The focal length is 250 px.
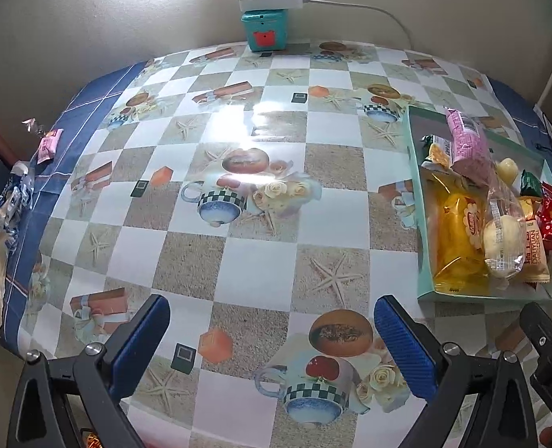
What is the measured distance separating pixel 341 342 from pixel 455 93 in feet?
1.497

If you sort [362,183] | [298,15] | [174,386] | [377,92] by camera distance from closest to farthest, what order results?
[174,386] < [362,183] < [377,92] < [298,15]

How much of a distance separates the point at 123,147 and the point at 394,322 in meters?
0.394

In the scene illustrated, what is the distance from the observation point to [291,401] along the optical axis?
0.158 m

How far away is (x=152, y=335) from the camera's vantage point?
85 millimetres

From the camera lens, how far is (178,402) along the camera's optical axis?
0.524 feet

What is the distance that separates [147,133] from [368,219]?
0.324m

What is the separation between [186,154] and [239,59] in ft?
0.843

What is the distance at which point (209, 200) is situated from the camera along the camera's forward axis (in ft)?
0.820

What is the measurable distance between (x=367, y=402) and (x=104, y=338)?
256mm

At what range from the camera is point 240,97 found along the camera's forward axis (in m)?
0.327

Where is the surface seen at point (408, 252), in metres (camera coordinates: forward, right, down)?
(0.207, 0.125, 0.026)

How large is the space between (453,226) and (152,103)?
464 millimetres

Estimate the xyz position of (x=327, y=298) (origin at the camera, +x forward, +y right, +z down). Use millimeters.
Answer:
(196, 43, 62)

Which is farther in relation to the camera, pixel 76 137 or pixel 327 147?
pixel 76 137

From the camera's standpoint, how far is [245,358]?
0.585ft

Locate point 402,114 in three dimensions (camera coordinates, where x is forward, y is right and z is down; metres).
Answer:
(0.289, 0.179, -0.154)

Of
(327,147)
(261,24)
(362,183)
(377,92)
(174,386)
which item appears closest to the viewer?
(174,386)

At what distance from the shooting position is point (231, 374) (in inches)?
6.79

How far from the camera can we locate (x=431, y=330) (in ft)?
0.560

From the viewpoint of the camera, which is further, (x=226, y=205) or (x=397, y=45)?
(x=397, y=45)

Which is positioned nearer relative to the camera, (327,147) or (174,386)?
(174,386)

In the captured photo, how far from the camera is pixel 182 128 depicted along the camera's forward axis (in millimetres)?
310
